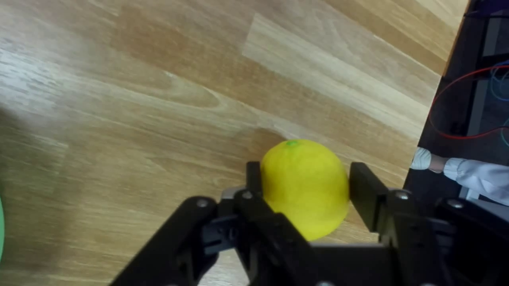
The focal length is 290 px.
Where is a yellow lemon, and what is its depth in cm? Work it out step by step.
Pixel: (304, 178)
Edges: (268, 151), (344, 217)
Span in pixels = sqrt((344 - 268)^2 + (217 - 151)^2) = 101 px
True span: about 5.3 cm
Depth = focal length * true span / span in pixels = 290 * 5.3 / 101 = 15.2 cm
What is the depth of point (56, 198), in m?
0.151
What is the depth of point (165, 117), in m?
0.165
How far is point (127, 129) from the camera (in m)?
0.159
